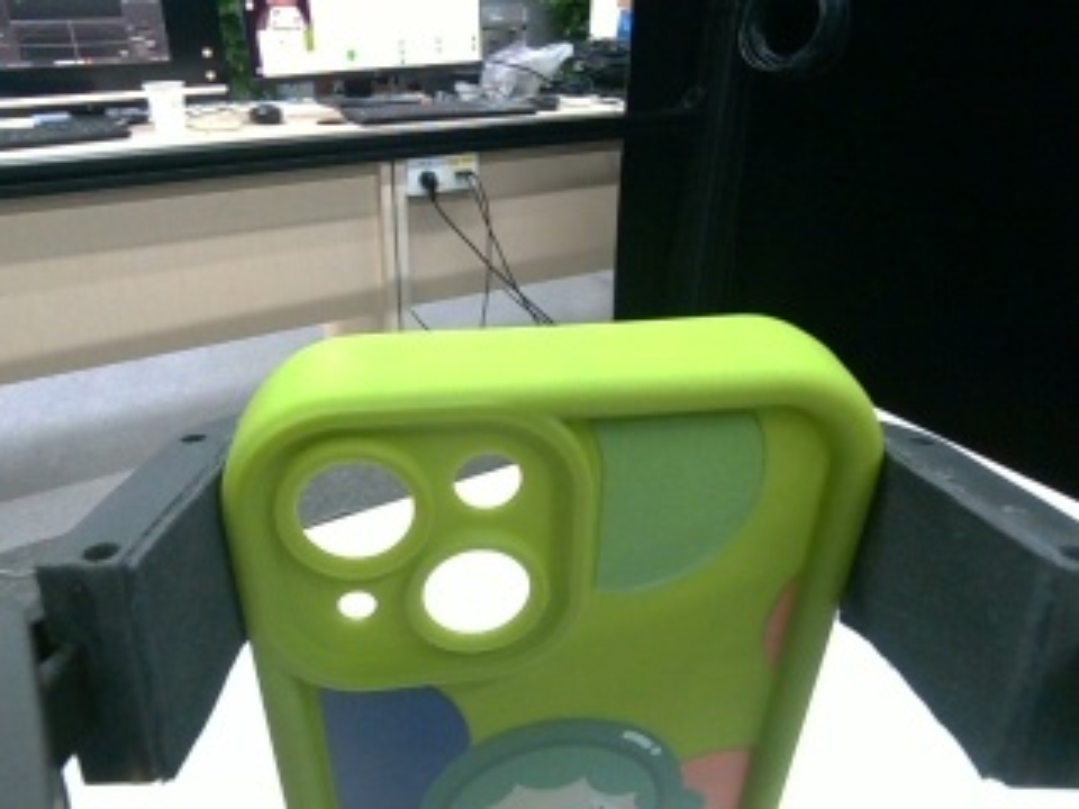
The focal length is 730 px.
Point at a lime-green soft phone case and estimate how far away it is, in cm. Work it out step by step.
Pixel: (537, 648)
Edge pixels: (234, 562), (848, 562)
Size in the image = 848 - 234 = 614 px
True size ≈ 7.5 cm
Depth = focal length · true size / size in the image = 730 · 7.5 / 614 = 8.9 cm
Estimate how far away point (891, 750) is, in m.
0.334
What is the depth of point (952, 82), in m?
1.021
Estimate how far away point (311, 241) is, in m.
1.588
